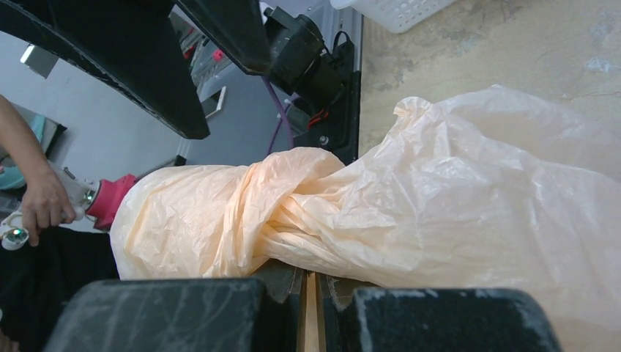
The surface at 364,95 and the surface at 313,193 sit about 383 millimeters from each other.
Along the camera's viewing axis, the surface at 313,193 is 101 millimeters out.
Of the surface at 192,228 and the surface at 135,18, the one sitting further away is the surface at 135,18.
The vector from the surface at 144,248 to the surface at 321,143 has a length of 371 millimeters.
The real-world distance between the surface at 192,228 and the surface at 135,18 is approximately 122 millimeters.
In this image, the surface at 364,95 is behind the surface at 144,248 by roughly 352 millimeters.
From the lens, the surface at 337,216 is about 92 millimeters away.
